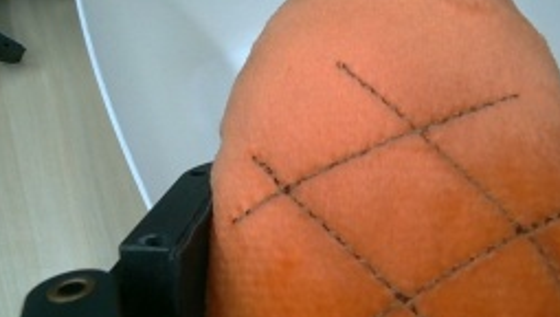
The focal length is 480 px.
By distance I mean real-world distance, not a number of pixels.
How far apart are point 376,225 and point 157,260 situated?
1.22 inches

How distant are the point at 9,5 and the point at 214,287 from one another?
436 mm

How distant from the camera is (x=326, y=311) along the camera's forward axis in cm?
6.6

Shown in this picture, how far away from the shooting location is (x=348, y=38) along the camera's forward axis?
73 mm

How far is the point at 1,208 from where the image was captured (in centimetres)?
32.7

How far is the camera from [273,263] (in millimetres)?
69

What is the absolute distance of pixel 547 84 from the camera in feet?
0.237

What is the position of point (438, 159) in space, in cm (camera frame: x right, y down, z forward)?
(2.3, 0.0, 6.7)

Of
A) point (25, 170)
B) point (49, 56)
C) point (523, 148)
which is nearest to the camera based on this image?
point (523, 148)

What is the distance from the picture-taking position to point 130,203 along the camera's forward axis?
0.322 m

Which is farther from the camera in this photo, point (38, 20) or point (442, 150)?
point (38, 20)

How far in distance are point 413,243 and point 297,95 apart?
2.8cm

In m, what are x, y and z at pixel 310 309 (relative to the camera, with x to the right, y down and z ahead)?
(0.004, 0.021, 0.067)

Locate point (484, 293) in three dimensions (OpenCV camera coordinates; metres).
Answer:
(0.029, 0.019, 0.064)

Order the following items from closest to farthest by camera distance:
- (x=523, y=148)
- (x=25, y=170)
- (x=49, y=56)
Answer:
1. (x=523, y=148)
2. (x=25, y=170)
3. (x=49, y=56)

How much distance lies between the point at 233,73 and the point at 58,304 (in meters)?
0.309

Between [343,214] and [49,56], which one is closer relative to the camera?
[343,214]

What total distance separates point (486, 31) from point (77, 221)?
0.298m

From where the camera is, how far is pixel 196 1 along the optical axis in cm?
33.1

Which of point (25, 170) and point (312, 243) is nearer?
point (312, 243)

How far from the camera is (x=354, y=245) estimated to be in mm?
67

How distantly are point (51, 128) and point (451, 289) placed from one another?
34.8cm

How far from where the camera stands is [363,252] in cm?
6.7
